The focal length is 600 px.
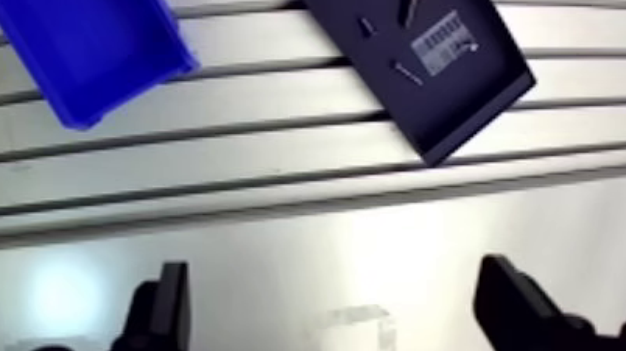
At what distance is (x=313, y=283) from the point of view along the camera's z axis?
0.554 metres

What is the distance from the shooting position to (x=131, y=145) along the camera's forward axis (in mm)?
478

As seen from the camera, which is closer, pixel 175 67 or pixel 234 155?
pixel 175 67

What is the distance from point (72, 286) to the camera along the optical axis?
19.82 inches

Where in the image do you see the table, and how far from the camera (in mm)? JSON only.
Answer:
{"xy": [274, 202], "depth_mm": 526}

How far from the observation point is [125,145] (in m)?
0.478

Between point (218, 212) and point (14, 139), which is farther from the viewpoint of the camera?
point (218, 212)

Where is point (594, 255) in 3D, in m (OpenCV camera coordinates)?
(0.321, 0.085, 0.620)

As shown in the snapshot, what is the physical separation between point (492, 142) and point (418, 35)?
134 mm

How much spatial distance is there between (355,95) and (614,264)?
1.253 feet

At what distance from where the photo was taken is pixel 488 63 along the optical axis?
50.6 centimetres

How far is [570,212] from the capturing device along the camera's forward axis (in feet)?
1.930

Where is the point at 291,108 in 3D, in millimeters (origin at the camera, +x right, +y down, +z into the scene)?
(-17, -55, 494)

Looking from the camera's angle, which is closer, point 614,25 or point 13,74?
point 13,74

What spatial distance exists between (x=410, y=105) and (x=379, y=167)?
6.6 centimetres

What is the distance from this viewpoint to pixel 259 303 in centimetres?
55.1

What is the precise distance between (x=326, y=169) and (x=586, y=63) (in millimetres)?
279

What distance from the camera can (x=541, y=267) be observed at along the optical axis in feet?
1.998
